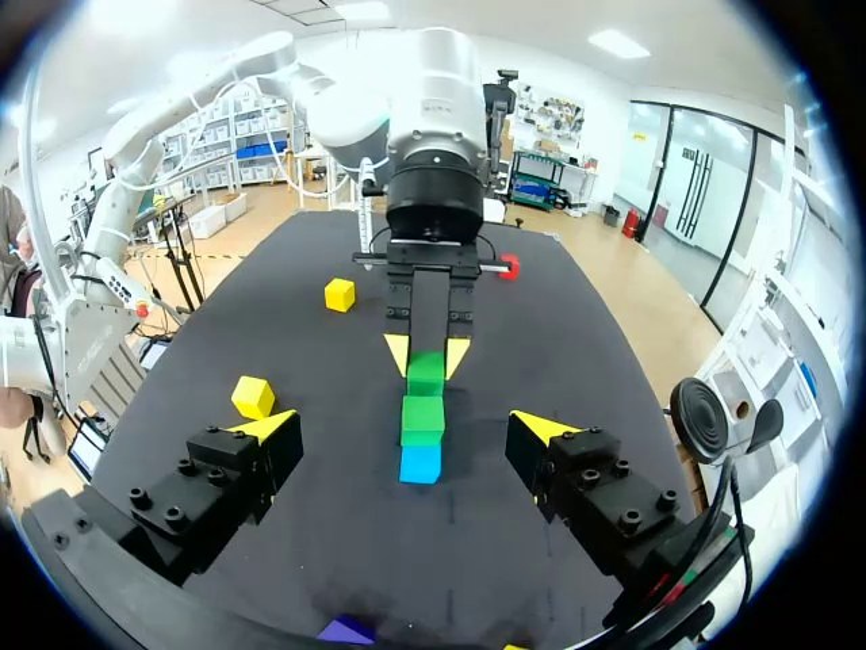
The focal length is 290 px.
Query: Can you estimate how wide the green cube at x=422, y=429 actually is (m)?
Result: 0.030 m
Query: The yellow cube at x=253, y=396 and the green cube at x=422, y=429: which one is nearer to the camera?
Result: the green cube
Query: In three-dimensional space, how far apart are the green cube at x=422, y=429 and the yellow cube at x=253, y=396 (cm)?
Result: 15.6 cm
